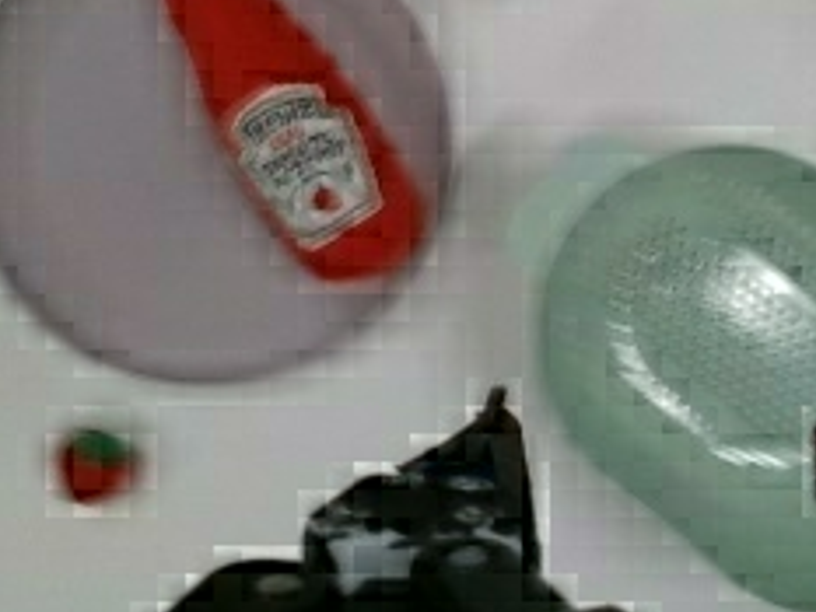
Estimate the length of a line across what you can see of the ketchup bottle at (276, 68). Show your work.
True size ~ 6.2 cm
Opposite edges: (209, 110), (316, 44)
Size in the image = sqrt((316 - 209)**2 + (110 - 44)**2) = 126 px
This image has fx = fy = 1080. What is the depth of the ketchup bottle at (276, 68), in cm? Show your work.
Depth = focal length * true size / size in the image = 1080 * 6.2 / 126 = 53.1 cm
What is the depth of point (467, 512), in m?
0.12
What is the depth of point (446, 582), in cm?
10.4
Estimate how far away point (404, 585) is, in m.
0.11
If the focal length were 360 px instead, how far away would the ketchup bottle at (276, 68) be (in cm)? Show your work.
Depth = focal length * true size / size in the image = 360 * 6.2 / 126 = 17.7 cm
